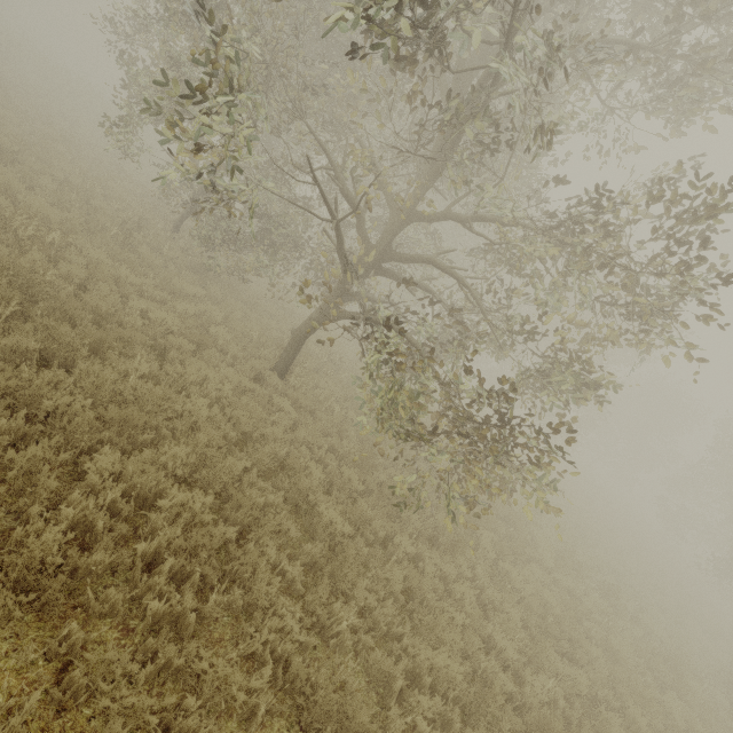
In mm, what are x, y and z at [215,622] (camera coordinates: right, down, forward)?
(-1681, 2857, 4090)

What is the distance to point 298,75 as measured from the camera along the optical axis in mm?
7691

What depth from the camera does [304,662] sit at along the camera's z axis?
4.27 m

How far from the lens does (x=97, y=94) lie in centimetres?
3189

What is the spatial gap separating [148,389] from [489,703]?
6801mm

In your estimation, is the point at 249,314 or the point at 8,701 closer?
the point at 8,701

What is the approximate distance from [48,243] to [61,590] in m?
7.48

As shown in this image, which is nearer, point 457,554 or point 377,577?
point 377,577

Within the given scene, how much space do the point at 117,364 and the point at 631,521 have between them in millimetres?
32731

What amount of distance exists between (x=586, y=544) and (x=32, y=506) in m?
17.5

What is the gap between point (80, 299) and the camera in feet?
24.3

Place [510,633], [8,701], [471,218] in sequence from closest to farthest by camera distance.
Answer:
1. [8,701]
2. [510,633]
3. [471,218]

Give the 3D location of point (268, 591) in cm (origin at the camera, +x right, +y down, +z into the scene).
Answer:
(-119, 274, 446)

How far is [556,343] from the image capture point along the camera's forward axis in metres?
6.01

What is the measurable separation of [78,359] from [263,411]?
3.40m

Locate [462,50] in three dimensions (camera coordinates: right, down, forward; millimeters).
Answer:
(1128, -3723, 4324)

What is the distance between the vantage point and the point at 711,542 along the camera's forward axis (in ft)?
87.2

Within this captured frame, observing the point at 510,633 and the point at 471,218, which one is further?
the point at 471,218

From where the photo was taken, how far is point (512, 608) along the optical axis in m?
7.16

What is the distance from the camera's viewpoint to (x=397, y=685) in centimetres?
444

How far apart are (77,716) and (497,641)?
606 centimetres

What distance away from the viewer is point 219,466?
536 cm

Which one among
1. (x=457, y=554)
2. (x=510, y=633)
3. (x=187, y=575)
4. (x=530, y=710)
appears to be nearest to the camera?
(x=187, y=575)
